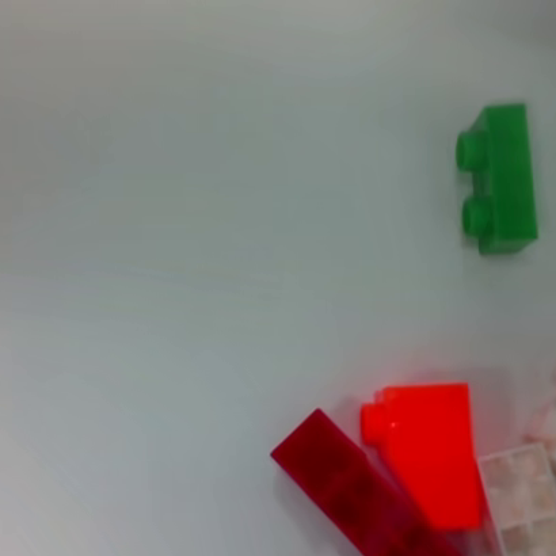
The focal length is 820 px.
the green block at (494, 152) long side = 33 millimetres
